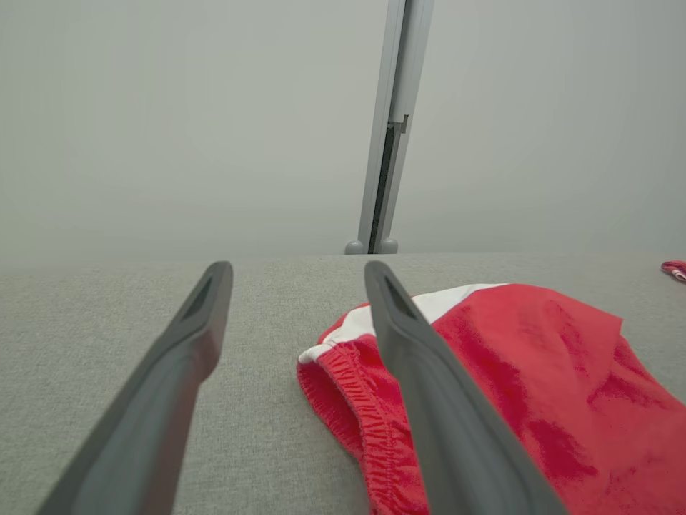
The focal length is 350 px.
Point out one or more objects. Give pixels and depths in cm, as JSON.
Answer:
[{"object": "shorts", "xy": [532, 371], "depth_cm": 23.2}]

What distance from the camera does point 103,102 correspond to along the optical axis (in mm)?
560

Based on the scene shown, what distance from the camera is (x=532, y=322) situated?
0.900ft

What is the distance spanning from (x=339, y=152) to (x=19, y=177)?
1.992ft

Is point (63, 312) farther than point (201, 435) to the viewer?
Yes

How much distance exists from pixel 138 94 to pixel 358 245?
514 millimetres

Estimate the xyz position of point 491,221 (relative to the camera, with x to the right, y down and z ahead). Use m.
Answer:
(0.349, -0.086, 0.847)

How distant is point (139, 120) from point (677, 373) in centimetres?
78.4

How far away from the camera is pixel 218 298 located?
81 millimetres

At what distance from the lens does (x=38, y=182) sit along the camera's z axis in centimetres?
58.8

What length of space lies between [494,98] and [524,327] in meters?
0.593

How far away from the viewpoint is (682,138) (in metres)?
0.838

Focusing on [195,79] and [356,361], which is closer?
[356,361]

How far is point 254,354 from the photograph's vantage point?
10.41 inches

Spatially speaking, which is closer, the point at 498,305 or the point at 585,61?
the point at 498,305

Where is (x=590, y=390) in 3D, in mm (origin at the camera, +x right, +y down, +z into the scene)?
(165, 89, 237)

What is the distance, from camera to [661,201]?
915mm

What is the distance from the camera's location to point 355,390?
21.8 centimetres
